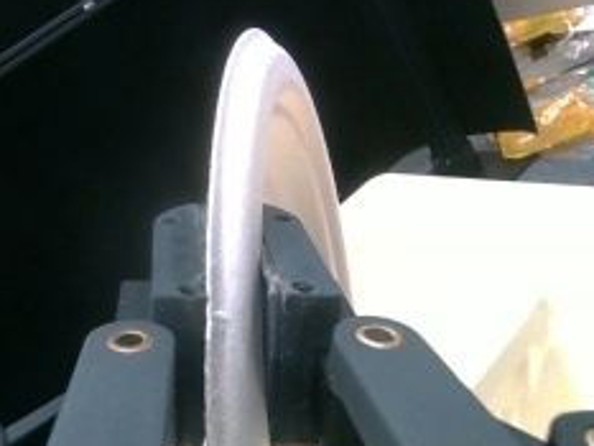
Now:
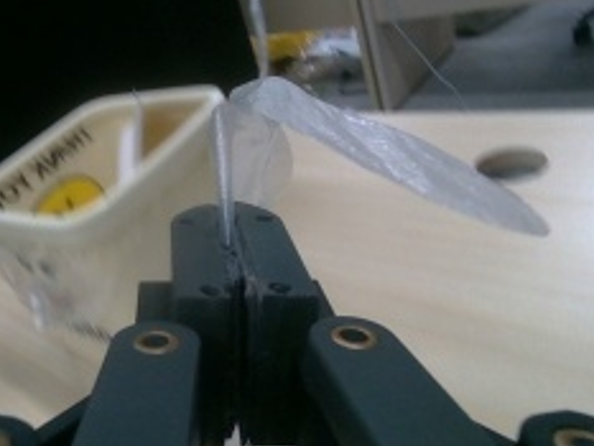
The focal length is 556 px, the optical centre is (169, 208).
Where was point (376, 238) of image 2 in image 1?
out of view
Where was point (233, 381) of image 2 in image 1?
on the gripper
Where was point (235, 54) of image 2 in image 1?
[482, 52]
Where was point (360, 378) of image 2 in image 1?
on the gripper
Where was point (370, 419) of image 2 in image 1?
on the gripper
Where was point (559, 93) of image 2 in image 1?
out of view
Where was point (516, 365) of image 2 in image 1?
out of view
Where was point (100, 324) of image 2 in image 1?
out of view
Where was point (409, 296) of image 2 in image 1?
out of view
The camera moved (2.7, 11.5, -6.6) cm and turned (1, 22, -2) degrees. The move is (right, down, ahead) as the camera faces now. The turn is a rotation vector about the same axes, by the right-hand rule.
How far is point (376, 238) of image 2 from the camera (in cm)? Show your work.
Match in image 1: out of view, so can't triangulate
Depth by eye: about 42.3 cm
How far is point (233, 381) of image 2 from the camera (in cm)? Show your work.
Match in image 1: it moves with the camera, so can't triangulate
Depth by eye: about 8.5 cm
